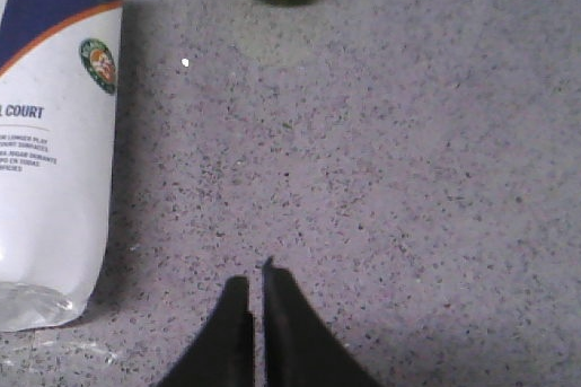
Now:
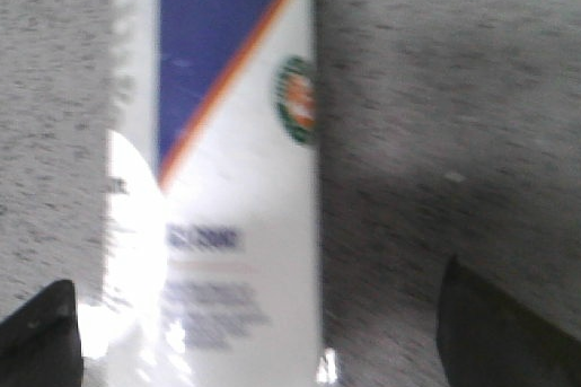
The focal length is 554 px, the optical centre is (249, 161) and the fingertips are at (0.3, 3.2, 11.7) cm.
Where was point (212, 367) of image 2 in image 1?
[4, 179]
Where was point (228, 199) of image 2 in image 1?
[35, 91]
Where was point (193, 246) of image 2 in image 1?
[3, 114]
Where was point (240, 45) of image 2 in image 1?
[59, 23]
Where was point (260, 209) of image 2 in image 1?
[58, 101]
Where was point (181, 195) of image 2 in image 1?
out of view
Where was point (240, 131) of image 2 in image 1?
[52, 59]
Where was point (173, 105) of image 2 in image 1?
[4, 46]
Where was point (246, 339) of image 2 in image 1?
[34, 166]
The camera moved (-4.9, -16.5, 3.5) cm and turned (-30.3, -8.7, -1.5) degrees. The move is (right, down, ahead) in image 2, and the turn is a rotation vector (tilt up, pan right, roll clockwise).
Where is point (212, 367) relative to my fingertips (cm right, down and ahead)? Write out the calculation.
In image 1: (4, 179)
Lens distortion: small
With the camera's turn undone = (4, 179) rotated by (30.3, 8.7, 1.5) degrees = (79, -137)
Disparity in y = -137 - 367 = -504 px
Pixels from centre = -137 - 161 = -298 px
Depth = (focal length * move down - pixels from centre * move ahead) / disparity = (554 * (-16.5) - (-298) * 3.5) / (-504) = (-9141 - (-1043)) / (-504) = -8098 / (-504) = 16.1 cm
Right of the camera = (x - centre x) * depth / focal length = (212 - 249) * 16.1 / 554 = -1.1 cm
Down from the camera = (y - centre y) * depth / focal length = (367 - 161) * 16.1 / 554 = 6.0 cm
From the fingertips = (right, down, depth) - fingertips = (-1.1, 6.0, 16.1) - (0.3, 3.2, 11.7) = (-1.4, 2.8, 4.4) cm
Between the fingers? no
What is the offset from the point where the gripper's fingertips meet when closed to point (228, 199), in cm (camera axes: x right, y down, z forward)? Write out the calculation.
In image 1: (35, 91)
Lens distortion: small
With the camera's turn undone = (35, 91) rotated by (30.3, 8.7, 1.5) degrees = (96, -256)
Disparity in y = -256 - 199 = -455 px
Pixels from centre = -256 - 161 = -417 px
Depth = (focal length * move down - pixels from centre * move ahead) / disparity = (554 * (-16.5) - (-417) * 3.5) / (-455) = (-9141 - (-1459.5)) / (-455) = -7681.5 / (-455) = 16.9 cm
Right of the camera = (x - centre x) * depth / focal length = (228 - 249) * 16.9 / 554 = -0.6 cm
Down from the camera = (y - centre y) * depth / focal length = (199 - 161) * 16.9 / 554 = 1.2 cm
From the fingertips = (right, down, depth) - fingertips = (-0.6, 1.2, 16.9) - (0.3, 3.2, 11.7) = (-0.9, -2.0, 5.2) cm
Between the fingers? no
